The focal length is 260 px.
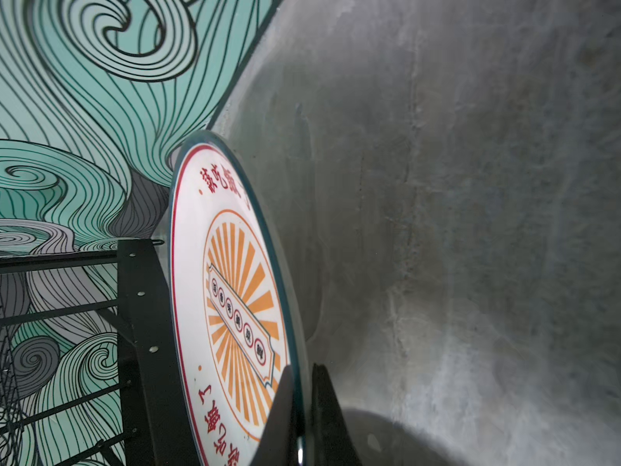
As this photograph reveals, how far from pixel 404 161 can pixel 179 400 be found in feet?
0.916

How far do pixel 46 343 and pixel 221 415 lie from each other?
2.501ft

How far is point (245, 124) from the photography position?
22.2 cm

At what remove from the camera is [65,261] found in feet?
2.231

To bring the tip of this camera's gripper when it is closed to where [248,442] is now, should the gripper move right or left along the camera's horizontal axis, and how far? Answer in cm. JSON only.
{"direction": "left", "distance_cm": 3.4}

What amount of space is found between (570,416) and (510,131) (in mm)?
86

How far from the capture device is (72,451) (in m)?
0.616

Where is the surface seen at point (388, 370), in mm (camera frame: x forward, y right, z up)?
(130, 38, -63)

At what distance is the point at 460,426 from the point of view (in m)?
0.107

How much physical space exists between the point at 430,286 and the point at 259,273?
0.079 m

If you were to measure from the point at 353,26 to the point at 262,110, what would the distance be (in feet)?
0.288

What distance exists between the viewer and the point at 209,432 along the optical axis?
0.600 ft

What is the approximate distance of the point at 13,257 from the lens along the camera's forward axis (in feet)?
2.021

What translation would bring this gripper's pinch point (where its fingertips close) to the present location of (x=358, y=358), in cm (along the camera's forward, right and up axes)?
(4.8, 2.9, -1.3)

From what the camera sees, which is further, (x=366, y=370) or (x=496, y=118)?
(x=366, y=370)

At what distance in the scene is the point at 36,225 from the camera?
0.518 m

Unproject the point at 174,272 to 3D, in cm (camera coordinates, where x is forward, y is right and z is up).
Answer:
(22.0, -11.7, -3.1)

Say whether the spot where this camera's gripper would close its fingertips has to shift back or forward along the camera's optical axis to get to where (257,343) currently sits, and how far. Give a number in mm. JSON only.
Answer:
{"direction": "forward", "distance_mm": 46}

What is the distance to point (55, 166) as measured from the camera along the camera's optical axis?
36.6cm

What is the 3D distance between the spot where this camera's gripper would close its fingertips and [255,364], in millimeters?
58

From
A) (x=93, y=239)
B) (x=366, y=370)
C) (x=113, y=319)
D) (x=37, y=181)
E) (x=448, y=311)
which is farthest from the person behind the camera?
(x=93, y=239)

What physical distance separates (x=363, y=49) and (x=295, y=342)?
0.448ft

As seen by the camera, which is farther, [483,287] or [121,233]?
[121,233]

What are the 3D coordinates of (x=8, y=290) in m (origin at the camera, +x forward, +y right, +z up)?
(0.604, -0.732, -0.129)

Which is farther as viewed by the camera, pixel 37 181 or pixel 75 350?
pixel 75 350

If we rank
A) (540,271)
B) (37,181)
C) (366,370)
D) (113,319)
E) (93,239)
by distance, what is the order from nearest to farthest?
1. (540,271)
2. (366,370)
3. (113,319)
4. (37,181)
5. (93,239)

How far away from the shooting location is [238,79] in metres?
0.230
